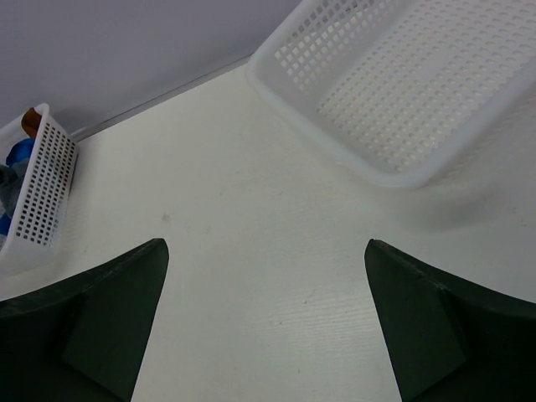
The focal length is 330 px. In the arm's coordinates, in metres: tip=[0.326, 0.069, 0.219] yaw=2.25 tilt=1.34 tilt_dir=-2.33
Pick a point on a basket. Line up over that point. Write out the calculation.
Basket: pixel (395, 84)
Going straight down, the gripper lands at: (376, 300)
Error right in the image ≈ 0.059 m
Error up in the image ≈ 0.254 m
Image right, in the arm's axes = (cos(yaw), sin(yaw)) = (cos(2.25), sin(2.25)) = (-0.628, 0.778)
Image up, in the arm's axes = (-sin(yaw), cos(yaw)) = (-0.778, -0.628)
Move = error right × image right + error up × image up = 0.059 × (-0.628, 0.778) + 0.254 × (-0.778, -0.628) = (-0.235, -0.114) m
Target = tip + move = (0.326, 0.069) + (-0.235, -0.114) = (0.091, -0.045) m
Length of the move = √((-0.235)² + (-0.114)²) = 0.261 m
Lined up already (within 0.02 m)? 0.261 ≥ 0.02, so no
